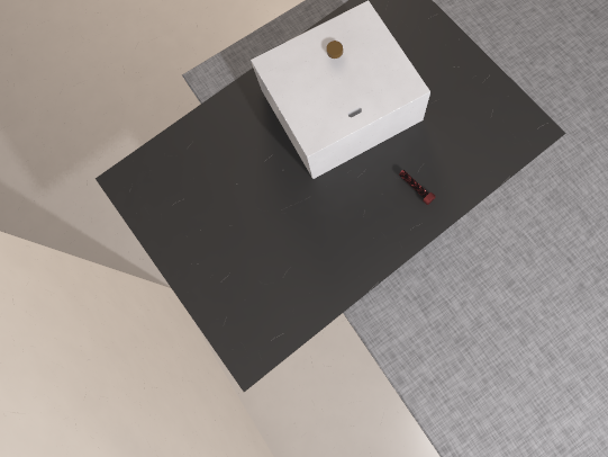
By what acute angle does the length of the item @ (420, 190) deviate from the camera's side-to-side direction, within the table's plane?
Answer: About 47°.
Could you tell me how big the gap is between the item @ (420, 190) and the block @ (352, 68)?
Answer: About 5 centimeters.
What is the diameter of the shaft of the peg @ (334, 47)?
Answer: About 2 centimeters.
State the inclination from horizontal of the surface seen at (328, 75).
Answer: About 0°.
